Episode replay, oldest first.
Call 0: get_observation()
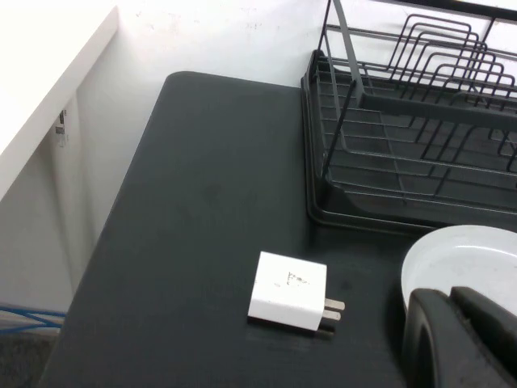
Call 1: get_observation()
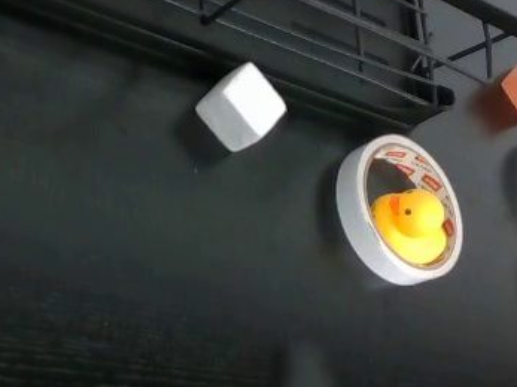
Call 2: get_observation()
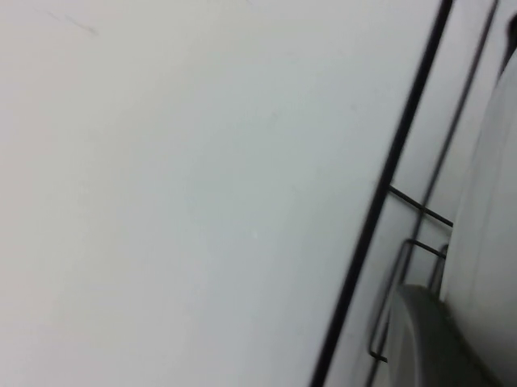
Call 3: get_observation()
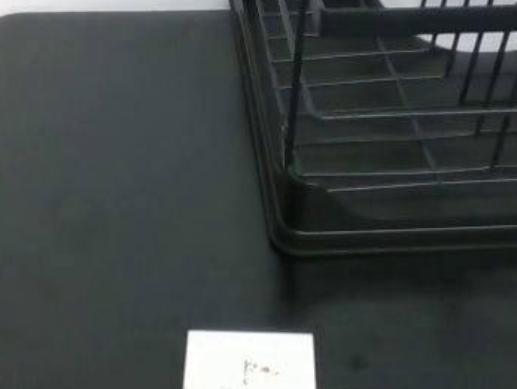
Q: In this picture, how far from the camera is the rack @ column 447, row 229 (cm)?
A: roughly 47.2 cm
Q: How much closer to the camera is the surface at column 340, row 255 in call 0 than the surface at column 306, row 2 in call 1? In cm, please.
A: 13.5 cm
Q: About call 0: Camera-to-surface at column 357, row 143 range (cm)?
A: roughly 58.0 cm
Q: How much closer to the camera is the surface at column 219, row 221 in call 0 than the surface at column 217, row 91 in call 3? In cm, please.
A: 14.8 cm
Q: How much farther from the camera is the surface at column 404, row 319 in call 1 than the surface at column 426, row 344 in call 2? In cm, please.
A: 48.7 cm
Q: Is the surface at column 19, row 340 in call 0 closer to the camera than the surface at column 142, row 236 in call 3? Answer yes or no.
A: no
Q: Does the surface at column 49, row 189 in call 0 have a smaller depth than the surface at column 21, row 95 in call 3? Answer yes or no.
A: no
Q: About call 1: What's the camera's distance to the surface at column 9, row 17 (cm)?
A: roughly 46.5 cm
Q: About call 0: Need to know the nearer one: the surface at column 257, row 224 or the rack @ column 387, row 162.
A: the surface at column 257, row 224
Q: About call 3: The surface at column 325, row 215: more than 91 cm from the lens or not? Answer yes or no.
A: no
